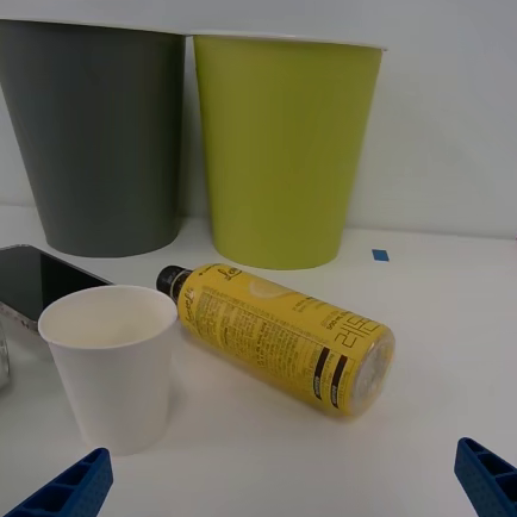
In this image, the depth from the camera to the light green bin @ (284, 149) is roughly 457 millimeters.
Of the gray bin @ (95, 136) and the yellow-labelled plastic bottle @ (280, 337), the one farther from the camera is the gray bin.
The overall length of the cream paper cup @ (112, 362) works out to 100 millimeters.
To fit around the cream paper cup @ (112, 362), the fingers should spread 62 millimeters.
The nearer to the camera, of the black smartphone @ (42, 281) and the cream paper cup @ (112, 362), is the cream paper cup.
